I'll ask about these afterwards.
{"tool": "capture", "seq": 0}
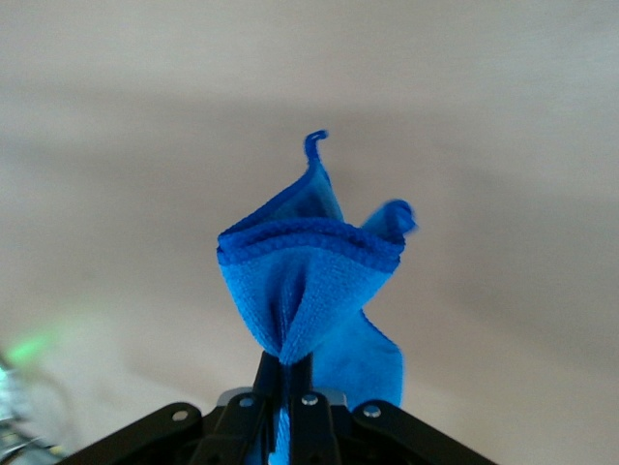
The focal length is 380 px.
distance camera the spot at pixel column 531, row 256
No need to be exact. 0.35 m
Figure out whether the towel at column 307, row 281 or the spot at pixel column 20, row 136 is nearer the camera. The towel at column 307, row 281
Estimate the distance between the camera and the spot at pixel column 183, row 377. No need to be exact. 0.58 m
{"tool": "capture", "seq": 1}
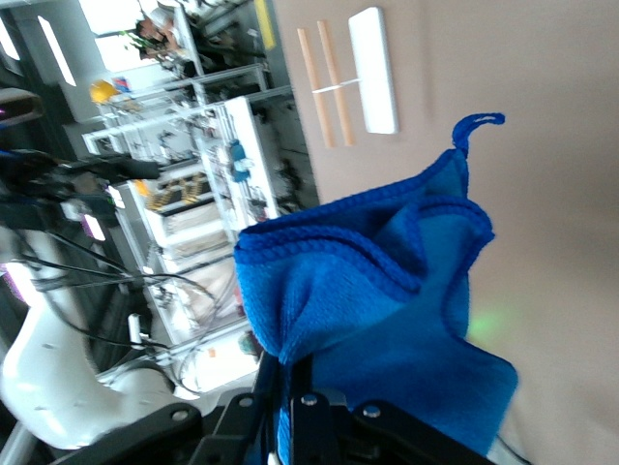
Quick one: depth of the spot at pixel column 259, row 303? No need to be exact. 0.14 m
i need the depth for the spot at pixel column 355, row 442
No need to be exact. 0.11 m
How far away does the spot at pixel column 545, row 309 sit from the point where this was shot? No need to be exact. 0.55 m
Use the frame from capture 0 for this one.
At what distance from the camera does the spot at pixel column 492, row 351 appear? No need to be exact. 0.39 m
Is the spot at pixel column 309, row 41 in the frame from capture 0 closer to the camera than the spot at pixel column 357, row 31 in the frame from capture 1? Yes
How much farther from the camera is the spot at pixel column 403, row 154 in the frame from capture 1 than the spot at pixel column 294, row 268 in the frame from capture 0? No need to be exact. 0.63 m
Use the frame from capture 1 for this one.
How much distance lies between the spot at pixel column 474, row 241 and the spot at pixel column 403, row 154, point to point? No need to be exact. 0.65 m
